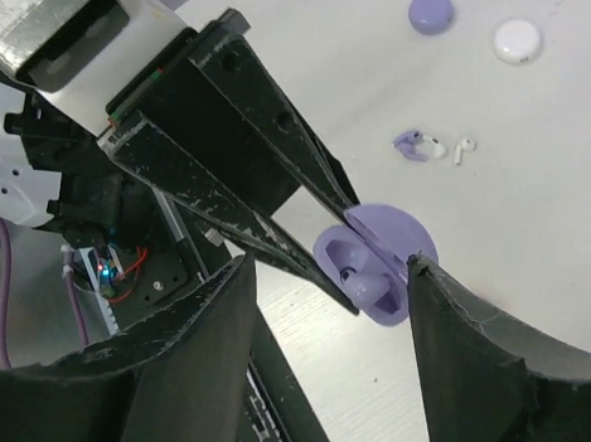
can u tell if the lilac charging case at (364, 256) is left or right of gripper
Right
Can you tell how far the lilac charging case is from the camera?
195 millimetres
